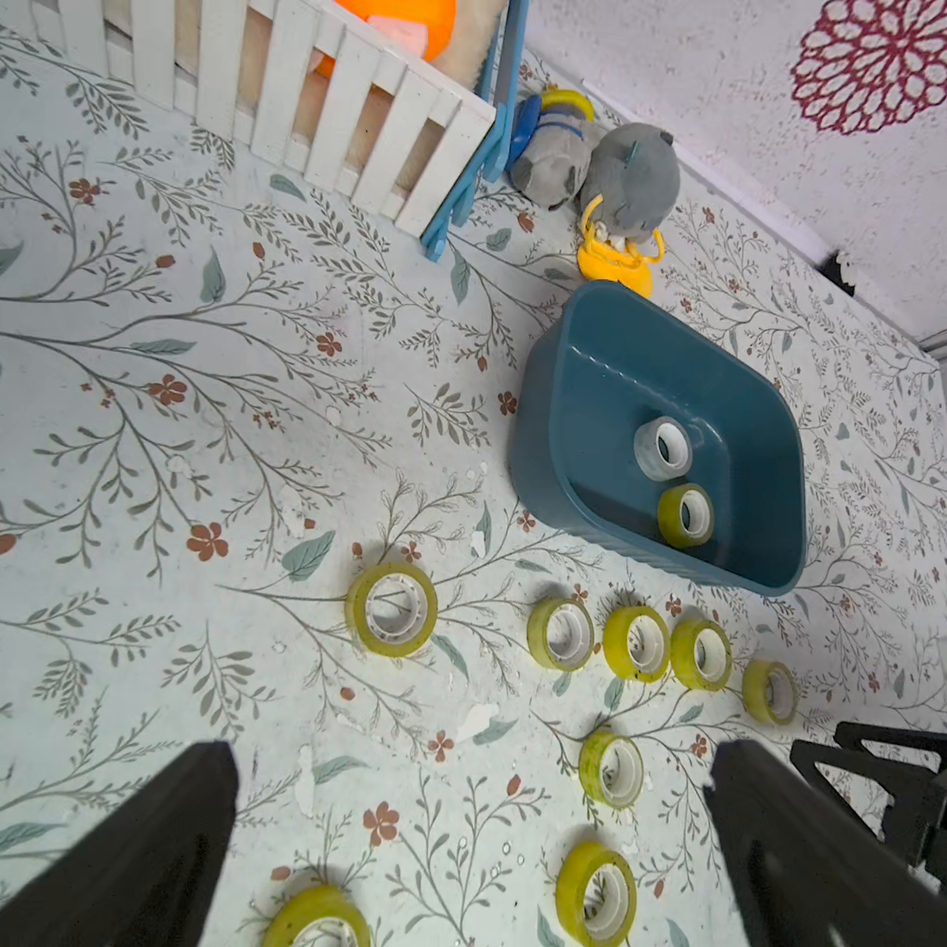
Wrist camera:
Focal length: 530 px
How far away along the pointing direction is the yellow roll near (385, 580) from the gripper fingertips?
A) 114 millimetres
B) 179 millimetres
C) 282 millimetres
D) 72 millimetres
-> B
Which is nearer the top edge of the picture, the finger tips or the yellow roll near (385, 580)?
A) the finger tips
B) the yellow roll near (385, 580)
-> B
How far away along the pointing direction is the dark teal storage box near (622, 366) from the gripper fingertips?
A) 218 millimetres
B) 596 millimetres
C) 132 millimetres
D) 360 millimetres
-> D
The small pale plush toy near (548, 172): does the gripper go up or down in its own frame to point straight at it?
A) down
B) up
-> B
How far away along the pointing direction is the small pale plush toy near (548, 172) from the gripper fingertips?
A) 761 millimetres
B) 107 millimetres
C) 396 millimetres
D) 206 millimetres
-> C
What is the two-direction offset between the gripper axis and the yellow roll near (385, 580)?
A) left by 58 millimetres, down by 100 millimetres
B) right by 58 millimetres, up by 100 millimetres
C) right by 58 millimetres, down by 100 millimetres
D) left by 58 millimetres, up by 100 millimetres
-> A
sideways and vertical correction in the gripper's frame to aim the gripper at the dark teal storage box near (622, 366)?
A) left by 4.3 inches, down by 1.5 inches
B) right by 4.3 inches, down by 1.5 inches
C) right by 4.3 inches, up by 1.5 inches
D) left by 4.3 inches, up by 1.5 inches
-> B
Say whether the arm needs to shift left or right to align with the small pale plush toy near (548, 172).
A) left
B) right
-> B
